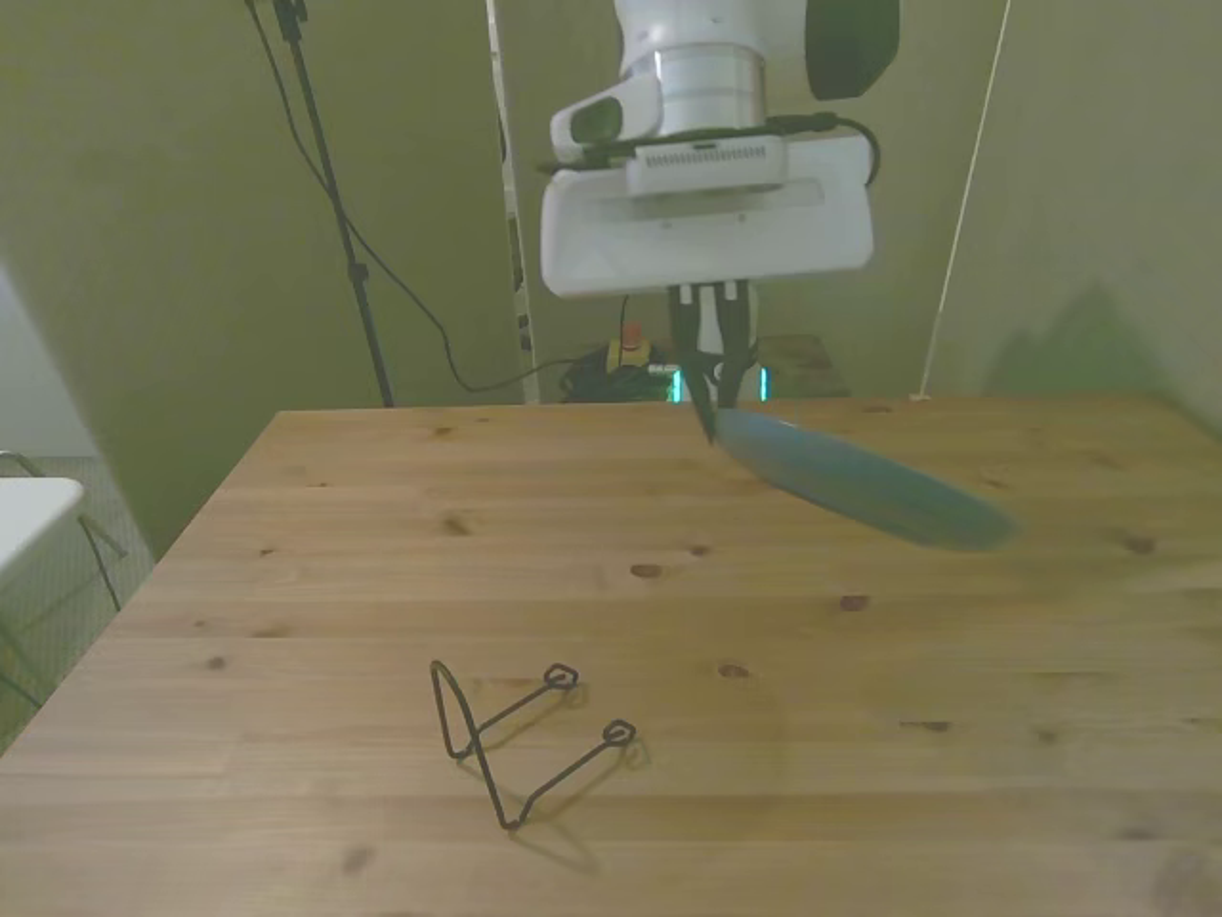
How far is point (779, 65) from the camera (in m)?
0.492
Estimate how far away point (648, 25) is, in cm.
42.3
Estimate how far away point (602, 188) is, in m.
0.450
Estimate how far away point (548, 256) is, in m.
0.452
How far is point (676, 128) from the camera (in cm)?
42.1
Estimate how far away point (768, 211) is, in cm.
44.3
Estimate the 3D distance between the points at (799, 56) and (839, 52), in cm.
2.5
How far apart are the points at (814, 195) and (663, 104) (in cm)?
10.3
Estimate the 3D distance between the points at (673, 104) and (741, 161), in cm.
5.3
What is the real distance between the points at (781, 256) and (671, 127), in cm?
9.8
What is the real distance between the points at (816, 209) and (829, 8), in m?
0.136
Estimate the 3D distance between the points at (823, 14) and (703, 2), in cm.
10.2
